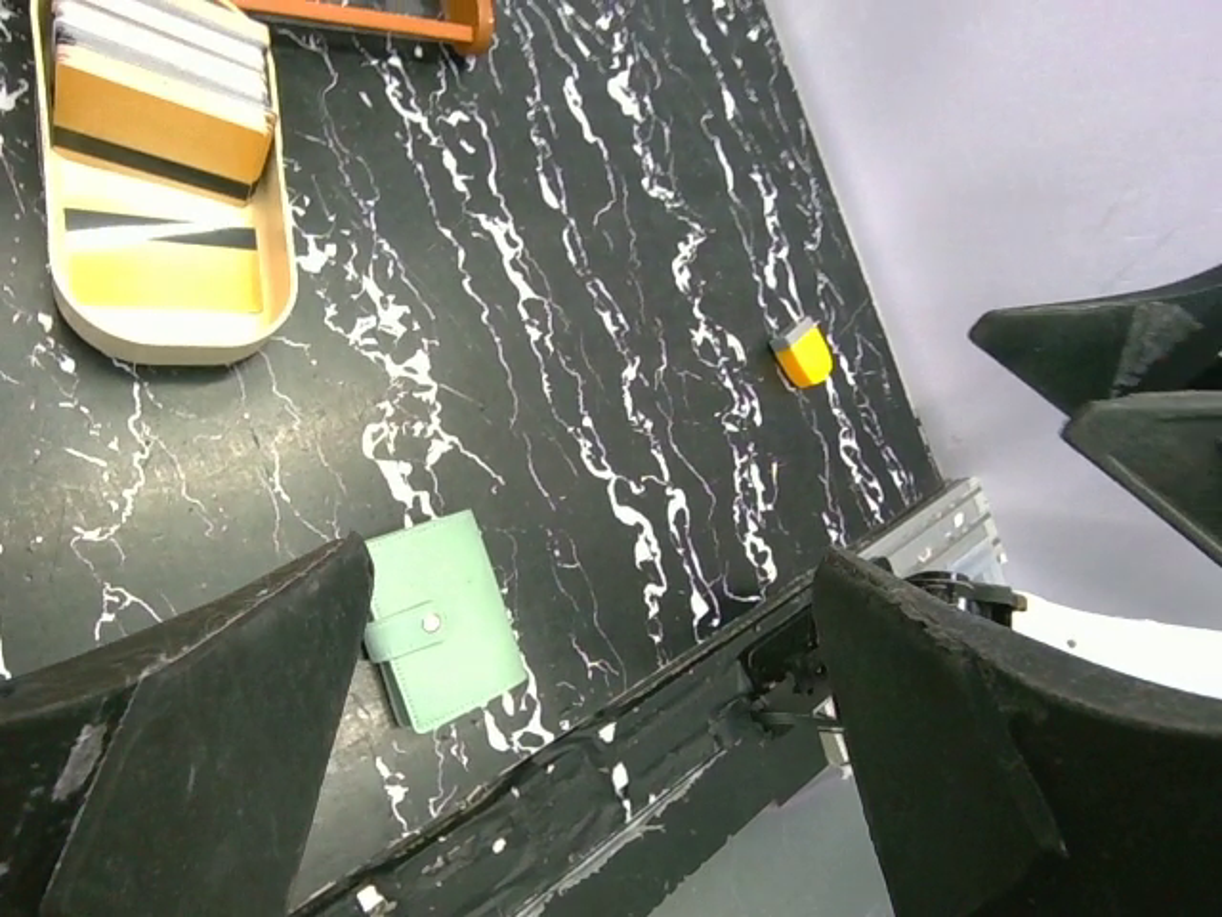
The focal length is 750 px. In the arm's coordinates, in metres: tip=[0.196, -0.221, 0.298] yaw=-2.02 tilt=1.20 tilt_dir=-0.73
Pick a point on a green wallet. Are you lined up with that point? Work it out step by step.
Green wallet: at (440, 635)
Going straight down, the gripper lands at: (264, 607)
Gap right in the image ≈ 0.086 m
Gap up in the image ≈ -0.012 m
Image right, in the arm's axes = (cos(yaw), sin(yaw)) = (cos(-2.02), sin(-2.02)) = (-0.434, -0.901)
Image up, in the arm's axes = (-sin(yaw), cos(yaw)) = (0.901, -0.434)
Move = gap right * image right + gap up * image up = 0.086 * (-0.434, -0.901) + (-0.012) * (0.901, -0.434) = (-0.048, -0.072) m
New position = tip + move = (0.196, -0.221) + (-0.048, -0.072) = (0.148, -0.293) m
Distance to move = sqrt((-0.048)^2 + (-0.072)^2) = 0.087 m
Lined up (within 0.02 m)? 0.087 >= 0.02, so no
